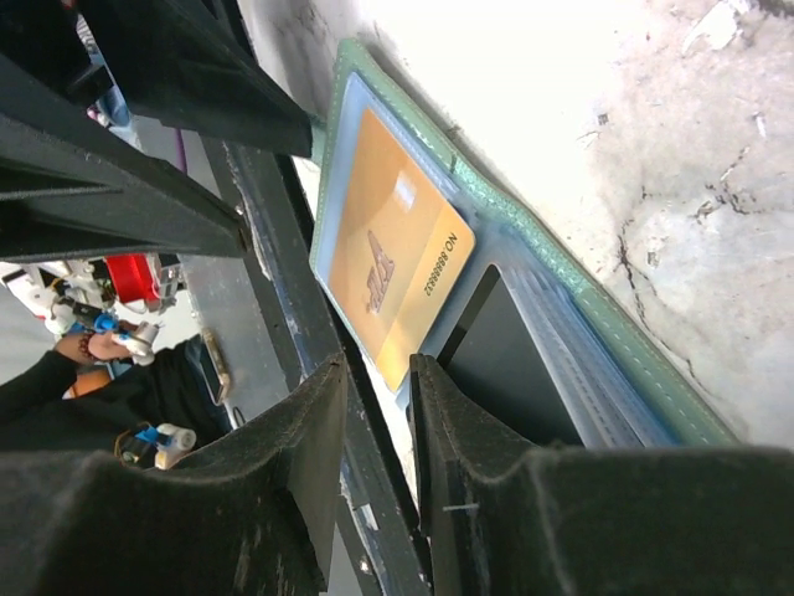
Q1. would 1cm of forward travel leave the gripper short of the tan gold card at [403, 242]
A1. yes

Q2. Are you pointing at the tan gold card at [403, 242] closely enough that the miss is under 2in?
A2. yes

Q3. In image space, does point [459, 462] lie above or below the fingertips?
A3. below

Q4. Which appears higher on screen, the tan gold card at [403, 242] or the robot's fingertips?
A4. the tan gold card at [403, 242]

